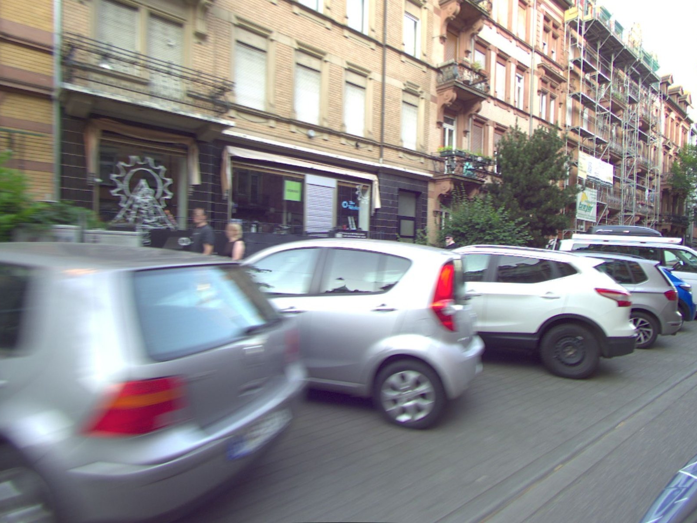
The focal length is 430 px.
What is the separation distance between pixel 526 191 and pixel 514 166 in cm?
165

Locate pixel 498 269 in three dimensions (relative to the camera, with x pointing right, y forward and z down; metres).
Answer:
(2.02, 5.82, 0.10)

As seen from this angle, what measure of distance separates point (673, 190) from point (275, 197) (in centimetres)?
4359

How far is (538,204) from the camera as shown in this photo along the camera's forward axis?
17299 millimetres

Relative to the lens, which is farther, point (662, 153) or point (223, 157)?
point (662, 153)

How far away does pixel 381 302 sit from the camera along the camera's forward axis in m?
3.83

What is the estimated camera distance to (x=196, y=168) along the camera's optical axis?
11375mm

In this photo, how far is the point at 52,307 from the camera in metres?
2.00

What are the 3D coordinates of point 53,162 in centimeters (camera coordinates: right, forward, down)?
(-661, 964, -214)

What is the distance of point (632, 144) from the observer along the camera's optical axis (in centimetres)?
3039

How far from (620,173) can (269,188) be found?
2855cm

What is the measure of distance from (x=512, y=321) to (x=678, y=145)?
49738mm

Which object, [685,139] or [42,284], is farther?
[685,139]

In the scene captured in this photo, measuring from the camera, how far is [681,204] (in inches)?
1763

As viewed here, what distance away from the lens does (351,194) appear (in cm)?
1779

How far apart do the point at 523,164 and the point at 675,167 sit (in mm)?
27464

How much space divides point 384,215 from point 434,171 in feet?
12.0

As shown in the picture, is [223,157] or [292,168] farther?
[292,168]

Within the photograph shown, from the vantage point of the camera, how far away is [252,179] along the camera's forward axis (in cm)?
1893

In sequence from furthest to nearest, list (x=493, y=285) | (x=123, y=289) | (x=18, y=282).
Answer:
(x=493, y=285)
(x=18, y=282)
(x=123, y=289)

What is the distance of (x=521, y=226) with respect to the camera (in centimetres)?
1594

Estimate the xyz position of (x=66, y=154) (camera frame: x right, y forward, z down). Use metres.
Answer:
(-6.32, 9.63, -2.32)

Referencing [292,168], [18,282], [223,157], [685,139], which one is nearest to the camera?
[18,282]
